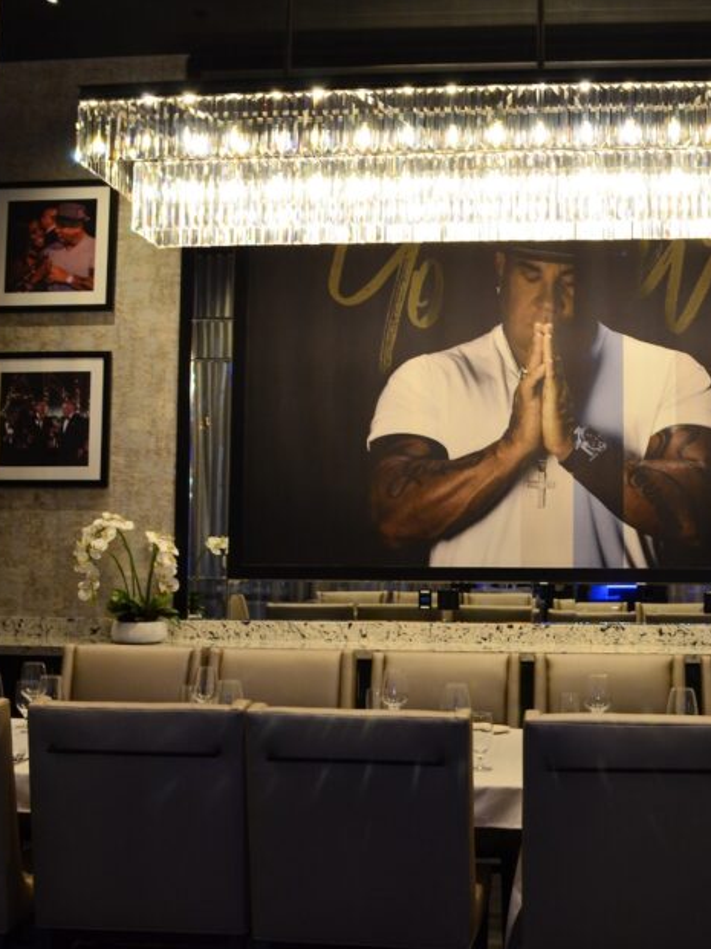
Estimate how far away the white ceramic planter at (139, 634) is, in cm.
476.6
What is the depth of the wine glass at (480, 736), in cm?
341.4
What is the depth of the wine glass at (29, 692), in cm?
325.6
